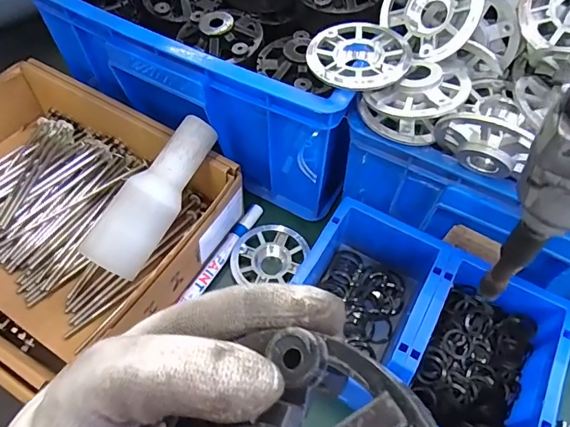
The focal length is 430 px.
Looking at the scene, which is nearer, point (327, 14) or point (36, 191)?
point (327, 14)

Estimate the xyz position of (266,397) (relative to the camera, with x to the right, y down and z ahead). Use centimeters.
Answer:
(-0.4, 4.0, 9.5)

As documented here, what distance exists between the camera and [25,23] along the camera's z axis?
70.8 cm

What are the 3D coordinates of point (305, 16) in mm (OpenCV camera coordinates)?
(19, -180, 397)

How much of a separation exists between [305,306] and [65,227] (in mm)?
373

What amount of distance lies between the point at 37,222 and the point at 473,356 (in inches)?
16.53

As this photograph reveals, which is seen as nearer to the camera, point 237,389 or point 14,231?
point 237,389

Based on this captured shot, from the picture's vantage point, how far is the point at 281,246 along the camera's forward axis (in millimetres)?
446

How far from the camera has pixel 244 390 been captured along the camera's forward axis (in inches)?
3.67

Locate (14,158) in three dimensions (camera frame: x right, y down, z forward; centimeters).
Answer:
(-28.6, -5.8, 45.8)

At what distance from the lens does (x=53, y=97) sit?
50.3cm

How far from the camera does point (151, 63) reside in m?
0.397

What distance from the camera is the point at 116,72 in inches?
17.11

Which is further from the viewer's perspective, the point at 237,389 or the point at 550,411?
the point at 550,411

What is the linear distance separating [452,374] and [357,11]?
0.321m

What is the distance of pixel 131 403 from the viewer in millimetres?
95

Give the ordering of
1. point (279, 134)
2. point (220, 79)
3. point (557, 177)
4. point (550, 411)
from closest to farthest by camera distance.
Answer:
point (557, 177) < point (550, 411) < point (220, 79) < point (279, 134)

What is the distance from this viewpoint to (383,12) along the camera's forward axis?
0.367 m

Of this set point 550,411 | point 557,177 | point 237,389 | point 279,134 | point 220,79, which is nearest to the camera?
point 237,389

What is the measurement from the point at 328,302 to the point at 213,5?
0.407 meters

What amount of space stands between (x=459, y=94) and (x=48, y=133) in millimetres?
446

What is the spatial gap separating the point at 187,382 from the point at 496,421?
13.34 inches

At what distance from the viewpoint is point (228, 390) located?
3.65 inches
